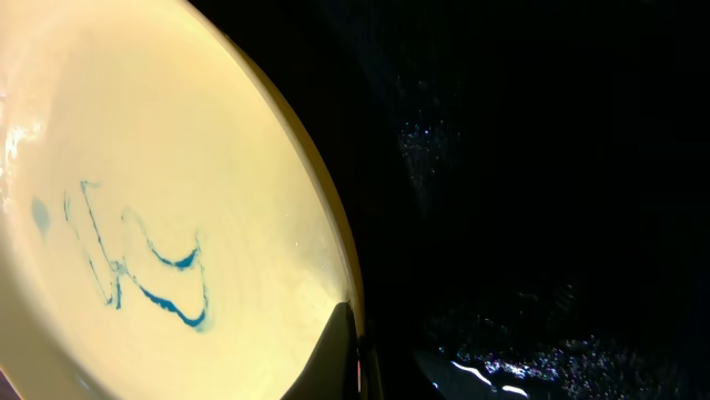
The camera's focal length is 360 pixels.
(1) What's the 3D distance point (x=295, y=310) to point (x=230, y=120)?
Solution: around 2.4in
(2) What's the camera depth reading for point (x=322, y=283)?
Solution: around 4.2in
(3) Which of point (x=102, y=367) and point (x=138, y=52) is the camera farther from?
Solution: point (x=102, y=367)
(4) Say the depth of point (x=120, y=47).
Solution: around 4.5in
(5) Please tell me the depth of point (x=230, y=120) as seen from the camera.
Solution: around 4.2in
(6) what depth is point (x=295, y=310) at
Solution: around 4.5in
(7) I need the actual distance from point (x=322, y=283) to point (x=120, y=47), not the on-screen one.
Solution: around 3.9in
